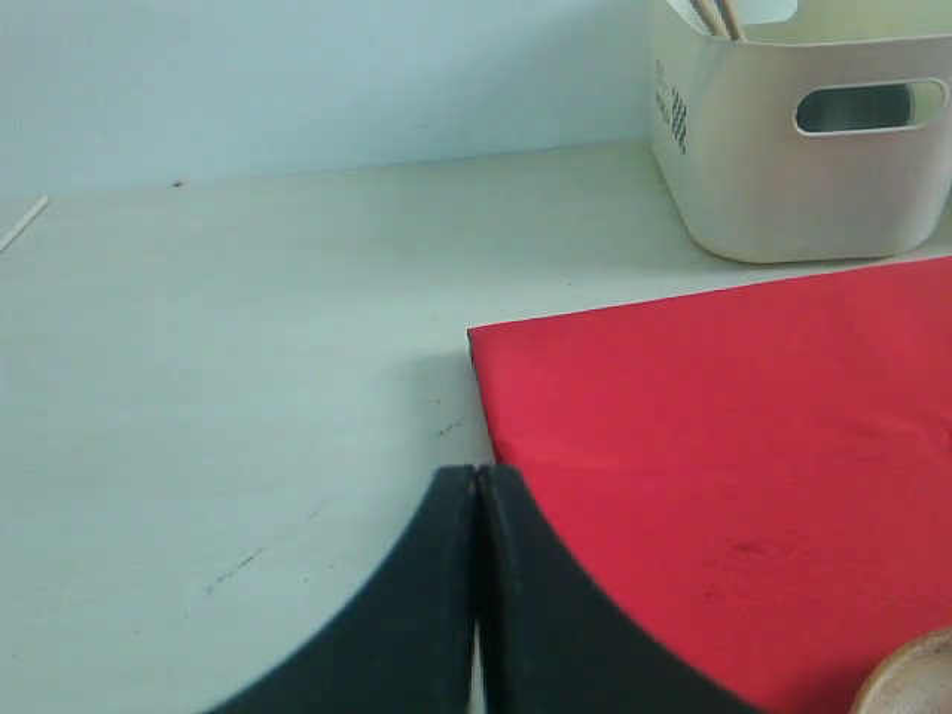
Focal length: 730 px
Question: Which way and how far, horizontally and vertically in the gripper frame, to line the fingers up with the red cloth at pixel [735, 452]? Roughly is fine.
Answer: right: 0.12 m / down: 0.10 m

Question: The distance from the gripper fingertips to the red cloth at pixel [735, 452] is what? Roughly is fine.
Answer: 0.25 m

